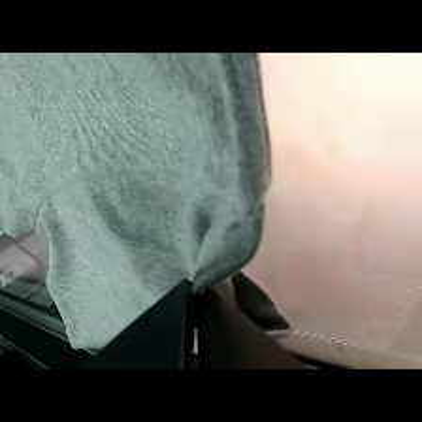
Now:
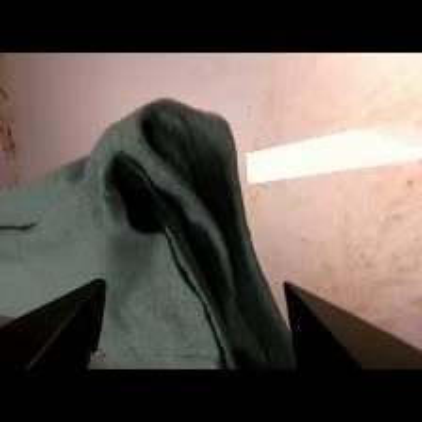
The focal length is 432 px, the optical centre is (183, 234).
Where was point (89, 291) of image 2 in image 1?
on the gripper
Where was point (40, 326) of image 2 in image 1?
on the gripper
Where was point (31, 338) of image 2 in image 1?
on the gripper
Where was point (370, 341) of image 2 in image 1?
on the gripper
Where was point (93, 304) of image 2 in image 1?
on the gripper
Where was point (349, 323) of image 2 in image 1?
on the gripper
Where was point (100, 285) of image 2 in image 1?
on the gripper
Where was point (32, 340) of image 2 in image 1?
on the gripper
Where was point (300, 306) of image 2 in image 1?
on the gripper
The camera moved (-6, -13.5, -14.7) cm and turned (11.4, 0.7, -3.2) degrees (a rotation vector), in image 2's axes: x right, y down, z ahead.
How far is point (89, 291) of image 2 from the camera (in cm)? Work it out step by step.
Same point in image 1: it moves with the camera, so can't triangulate
Depth ≈ 15.0 cm
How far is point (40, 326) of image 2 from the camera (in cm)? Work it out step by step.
Same point in image 1: it moves with the camera, so can't triangulate
Depth ≈ 12.0 cm
